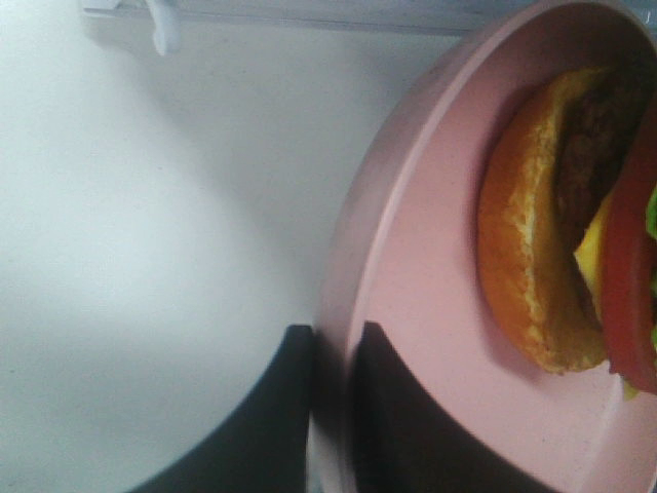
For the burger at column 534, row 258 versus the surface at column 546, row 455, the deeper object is the surface at column 546, row 455.
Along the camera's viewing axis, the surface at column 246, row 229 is twenty-five centimetres out.
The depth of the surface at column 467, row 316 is seventeen centimetres.
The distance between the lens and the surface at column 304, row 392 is nine centimetres.
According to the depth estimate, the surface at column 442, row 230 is sixteen centimetres from the camera.
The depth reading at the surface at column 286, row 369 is nine centimetres.
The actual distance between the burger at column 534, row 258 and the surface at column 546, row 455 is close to nine centimetres.
